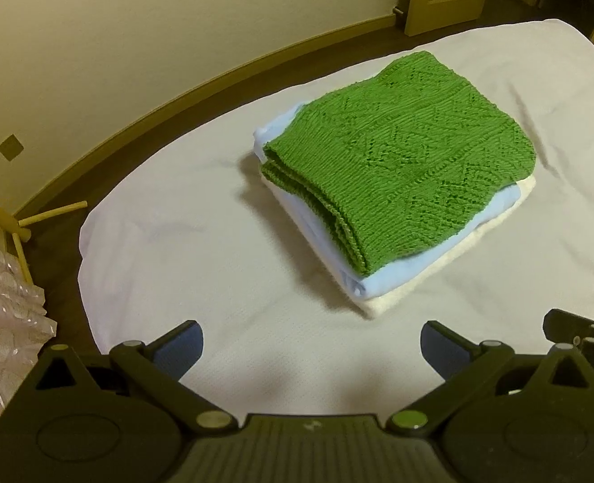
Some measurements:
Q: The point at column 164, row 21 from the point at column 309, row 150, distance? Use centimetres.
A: 116.4 centimetres
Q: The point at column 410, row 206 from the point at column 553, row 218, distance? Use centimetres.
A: 33.9 centimetres
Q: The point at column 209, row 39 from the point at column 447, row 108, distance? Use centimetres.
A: 124.0 centimetres
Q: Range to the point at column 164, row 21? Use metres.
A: 1.009 metres
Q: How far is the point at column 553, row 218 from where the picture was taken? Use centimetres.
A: 42.5 centimetres
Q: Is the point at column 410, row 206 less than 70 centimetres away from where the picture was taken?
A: Yes
